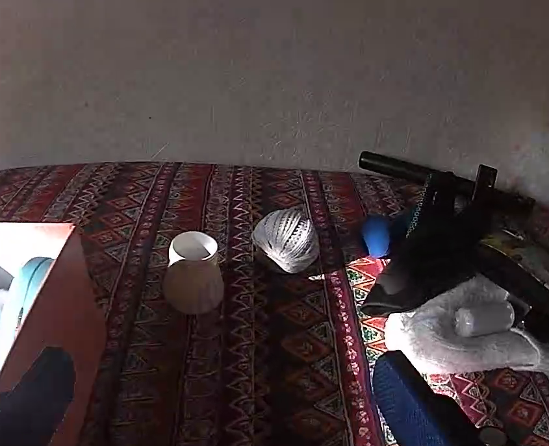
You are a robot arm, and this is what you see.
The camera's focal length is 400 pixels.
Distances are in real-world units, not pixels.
I want to know how far the spot at (435,249) is from the spot at (417,215). Reply in plain English.

That's roughly 2.1 inches.

How far is the spot at (284,273) from me, looking through this camera? Reply in plain English.

Close to 16.4 inches.

The spot at (234,172) is how far from the spot at (477,78)? Reply in plain English.

Close to 18.8 inches.

Depth estimate for the spot at (87,427), please. Reply in plain English.

Roughly 9.5 inches.

